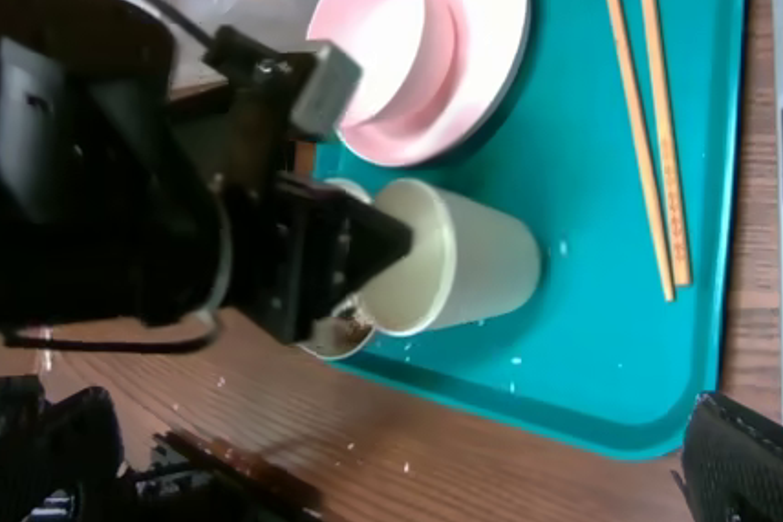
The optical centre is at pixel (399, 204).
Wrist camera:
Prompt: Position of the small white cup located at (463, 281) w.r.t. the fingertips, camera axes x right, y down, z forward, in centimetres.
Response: [3.1, 0.2, 19.1]

